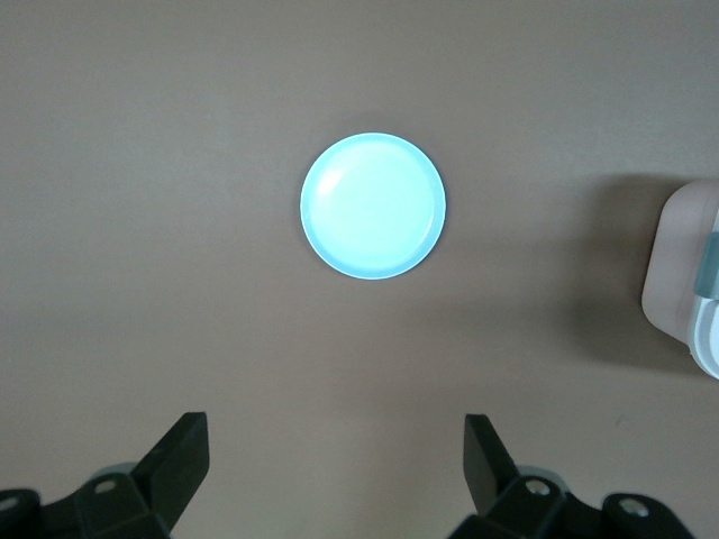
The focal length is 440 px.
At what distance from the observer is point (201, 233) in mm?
588

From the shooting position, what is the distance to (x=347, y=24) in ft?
1.76

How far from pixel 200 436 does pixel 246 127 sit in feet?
1.62

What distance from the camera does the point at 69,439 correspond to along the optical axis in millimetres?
648

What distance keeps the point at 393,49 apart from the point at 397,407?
476mm

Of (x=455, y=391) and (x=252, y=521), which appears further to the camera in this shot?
(x=252, y=521)

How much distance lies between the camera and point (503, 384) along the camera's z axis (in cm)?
60.9

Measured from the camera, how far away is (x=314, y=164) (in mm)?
565

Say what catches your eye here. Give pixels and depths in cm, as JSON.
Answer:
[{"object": "box", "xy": [681, 281], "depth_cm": 48.2}, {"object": "blue plate", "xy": [373, 207], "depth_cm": 56.7}]

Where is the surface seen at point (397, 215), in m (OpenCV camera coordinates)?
(0.044, -0.077, 0.568)

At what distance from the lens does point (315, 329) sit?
0.60 meters

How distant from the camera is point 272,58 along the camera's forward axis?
547 mm

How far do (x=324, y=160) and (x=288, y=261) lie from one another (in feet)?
0.47

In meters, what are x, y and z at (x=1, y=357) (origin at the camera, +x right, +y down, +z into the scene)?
(-0.527, 0.122, 0.630)

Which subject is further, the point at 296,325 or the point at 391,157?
the point at 296,325

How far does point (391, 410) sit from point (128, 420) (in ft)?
1.27

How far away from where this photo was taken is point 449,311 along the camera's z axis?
0.59 m

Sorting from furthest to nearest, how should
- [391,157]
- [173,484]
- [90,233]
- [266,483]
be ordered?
[266,483] > [90,233] > [391,157] > [173,484]
